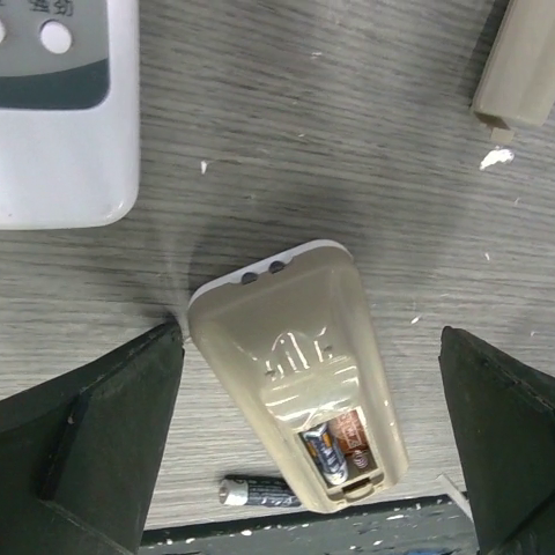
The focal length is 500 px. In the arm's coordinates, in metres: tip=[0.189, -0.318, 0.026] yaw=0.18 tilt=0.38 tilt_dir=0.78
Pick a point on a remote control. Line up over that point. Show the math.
Remote control: at (302, 370)
Spot straight below the gripper: (307, 340)
Gap right in the image ≈ -0.005 m
Gap up in the image ≈ 0.000 m
Image right, in the arm's axes = (cos(yaw), sin(yaw)) = (cos(0.18), sin(0.18)) = (0.984, 0.179)
Image up, in the arm's axes = (-sin(yaw), cos(yaw)) = (-0.179, 0.984)
Move = gap right × image right + gap up × image up = -0.005 × (0.984, 0.179) + 0.000 × (-0.179, 0.984) = (-0.005, -0.001) m
New position = tip + move = (0.189, -0.318) + (-0.005, -0.001) = (0.184, -0.319) m
Distance to move = √((-0.005)² + (-0.001)²) = 0.005 m
Lined up to begin with (within 0.02 m)? 0.005 < 0.02, so yes
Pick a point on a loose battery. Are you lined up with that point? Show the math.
Loose battery: at (258, 493)
Spot straight below the gripper: (307, 340)
Gap right in the image ≈ -0.019 m
Gap up in the image ≈ -0.093 m
Image right, in the arm's axes = (cos(yaw), sin(yaw)) = (cos(0.18), sin(0.18)) = (0.984, 0.179)
Image up, in the arm's axes = (-sin(yaw), cos(yaw)) = (-0.179, 0.984)
Move = gap right × image right + gap up × image up = -0.019 × (0.984, 0.179) + (-0.093) × (-0.179, 0.984) = (-0.002, -0.095) m
New position = tip + move = (0.189, -0.318) + (-0.002, -0.095) = (0.187, -0.413) m
Distance to move = √((-0.002)² + (-0.095)²) = 0.095 m
Lined up (within 0.02 m)? 0.095 ≥ 0.02, so no
